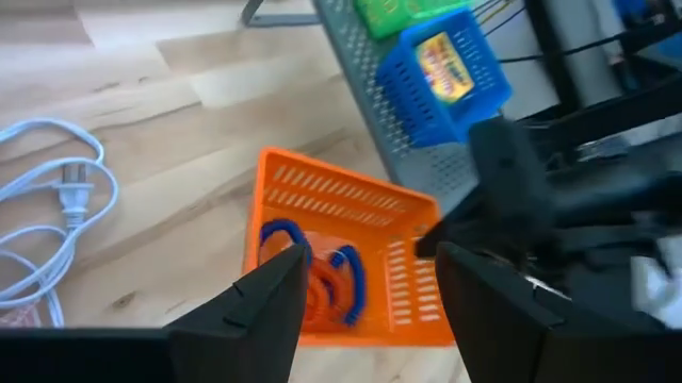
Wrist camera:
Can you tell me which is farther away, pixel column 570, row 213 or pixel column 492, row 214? pixel column 570, row 213
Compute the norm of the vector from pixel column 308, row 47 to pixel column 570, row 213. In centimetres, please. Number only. 40.8
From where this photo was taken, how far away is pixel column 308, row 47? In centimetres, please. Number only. 48.9
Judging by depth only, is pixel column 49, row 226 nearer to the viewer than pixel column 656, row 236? Nope
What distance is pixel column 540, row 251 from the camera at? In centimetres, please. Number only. 20.7
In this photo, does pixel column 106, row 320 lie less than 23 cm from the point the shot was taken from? Nope
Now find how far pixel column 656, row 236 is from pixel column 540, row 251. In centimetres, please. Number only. 5.7
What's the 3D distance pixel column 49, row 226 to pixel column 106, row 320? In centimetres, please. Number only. 8.9
